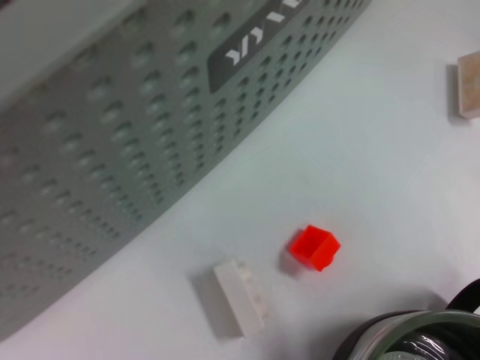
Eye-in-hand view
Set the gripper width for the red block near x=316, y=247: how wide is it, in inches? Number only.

0.7

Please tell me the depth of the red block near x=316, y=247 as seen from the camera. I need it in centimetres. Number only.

19.8

